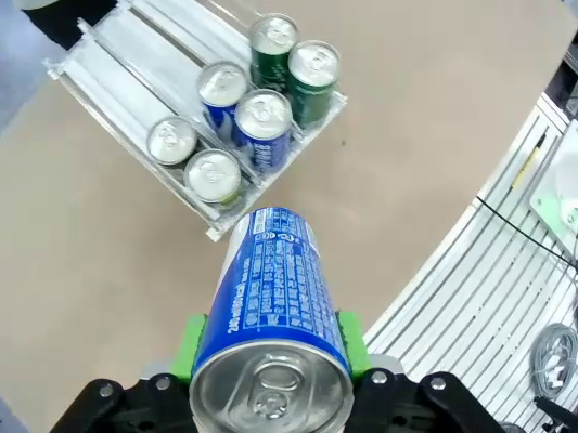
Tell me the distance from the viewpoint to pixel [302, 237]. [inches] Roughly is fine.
7
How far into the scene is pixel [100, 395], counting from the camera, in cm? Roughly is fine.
9
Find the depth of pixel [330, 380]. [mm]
104
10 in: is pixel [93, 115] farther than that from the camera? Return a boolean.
True
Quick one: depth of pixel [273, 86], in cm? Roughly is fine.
43
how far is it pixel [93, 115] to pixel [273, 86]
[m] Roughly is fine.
0.27
